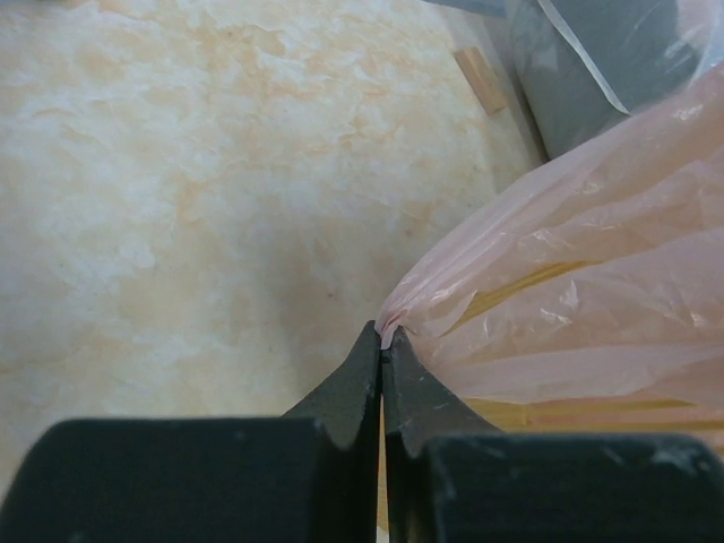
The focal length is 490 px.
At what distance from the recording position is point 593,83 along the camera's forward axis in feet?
1.490

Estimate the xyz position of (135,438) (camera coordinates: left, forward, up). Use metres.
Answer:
(0.015, 0.034, -0.011)

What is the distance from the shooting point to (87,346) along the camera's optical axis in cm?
28.9

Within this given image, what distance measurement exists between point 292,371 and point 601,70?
395 millimetres

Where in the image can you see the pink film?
[666, 261]

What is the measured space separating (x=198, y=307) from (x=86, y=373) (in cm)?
7.4

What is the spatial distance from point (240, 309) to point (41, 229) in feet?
0.413

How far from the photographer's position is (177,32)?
37.7 cm

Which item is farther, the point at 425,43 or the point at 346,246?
the point at 425,43

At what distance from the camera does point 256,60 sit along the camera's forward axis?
1.331 ft

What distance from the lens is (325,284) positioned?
1.239ft

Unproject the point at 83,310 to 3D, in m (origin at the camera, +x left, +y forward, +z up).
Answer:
(0.164, 0.293, -0.023)

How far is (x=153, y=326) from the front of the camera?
0.309m

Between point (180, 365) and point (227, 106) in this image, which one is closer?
point (180, 365)

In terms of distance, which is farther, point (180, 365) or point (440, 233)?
point (440, 233)

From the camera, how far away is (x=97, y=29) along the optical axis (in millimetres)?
346

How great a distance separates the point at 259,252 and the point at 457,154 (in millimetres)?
245

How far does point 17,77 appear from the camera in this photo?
31.2 centimetres
